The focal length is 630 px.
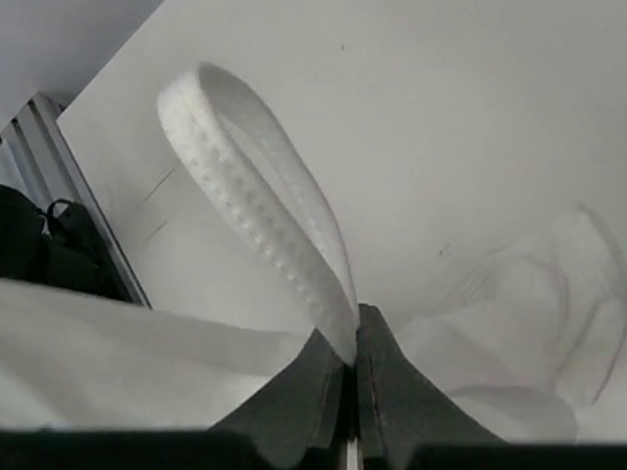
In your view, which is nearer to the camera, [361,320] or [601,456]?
[601,456]

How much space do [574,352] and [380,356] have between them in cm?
27.1

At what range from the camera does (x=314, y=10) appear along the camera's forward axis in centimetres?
56.4

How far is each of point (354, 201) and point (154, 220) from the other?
20.3cm

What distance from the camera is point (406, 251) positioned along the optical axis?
0.421 meters

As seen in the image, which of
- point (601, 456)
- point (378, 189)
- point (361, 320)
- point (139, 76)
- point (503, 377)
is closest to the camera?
point (601, 456)

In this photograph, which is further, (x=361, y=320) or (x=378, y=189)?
(x=378, y=189)

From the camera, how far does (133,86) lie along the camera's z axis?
669mm

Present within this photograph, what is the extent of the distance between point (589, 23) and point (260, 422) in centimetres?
41.8

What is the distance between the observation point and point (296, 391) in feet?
0.306

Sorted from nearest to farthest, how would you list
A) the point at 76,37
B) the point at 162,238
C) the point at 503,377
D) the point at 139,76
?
the point at 503,377, the point at 162,238, the point at 139,76, the point at 76,37

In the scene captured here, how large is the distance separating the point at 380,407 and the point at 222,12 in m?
0.610

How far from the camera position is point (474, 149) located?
423mm

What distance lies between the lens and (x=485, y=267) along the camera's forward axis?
387 mm

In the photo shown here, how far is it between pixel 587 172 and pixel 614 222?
1.49 inches

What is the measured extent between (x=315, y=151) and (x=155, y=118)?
0.205 m

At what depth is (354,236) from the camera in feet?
1.471

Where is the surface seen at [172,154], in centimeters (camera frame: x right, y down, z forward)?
(-12.9, -7.4, 59.2)

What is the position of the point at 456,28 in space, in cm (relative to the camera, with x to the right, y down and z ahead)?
(10.8, -15.6, 47.1)

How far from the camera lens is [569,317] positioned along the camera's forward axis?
0.348m

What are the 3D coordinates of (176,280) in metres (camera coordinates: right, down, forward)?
(-0.111, 0.037, 0.527)

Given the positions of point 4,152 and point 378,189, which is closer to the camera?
point 378,189

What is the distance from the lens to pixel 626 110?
0.376 metres
